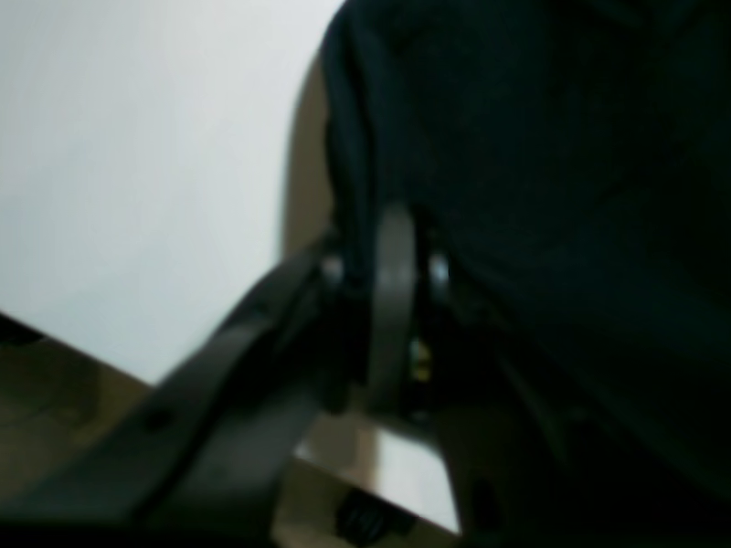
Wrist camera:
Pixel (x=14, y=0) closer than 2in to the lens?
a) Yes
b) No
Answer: b) No
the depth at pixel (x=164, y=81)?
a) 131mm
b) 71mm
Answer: a) 131mm
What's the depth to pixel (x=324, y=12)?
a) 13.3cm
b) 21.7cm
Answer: a) 13.3cm
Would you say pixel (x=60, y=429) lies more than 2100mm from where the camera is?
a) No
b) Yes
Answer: a) No
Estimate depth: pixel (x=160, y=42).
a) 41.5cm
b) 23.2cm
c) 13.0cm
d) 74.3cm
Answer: c) 13.0cm
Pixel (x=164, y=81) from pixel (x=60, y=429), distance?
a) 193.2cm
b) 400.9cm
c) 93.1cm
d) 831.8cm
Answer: c) 93.1cm
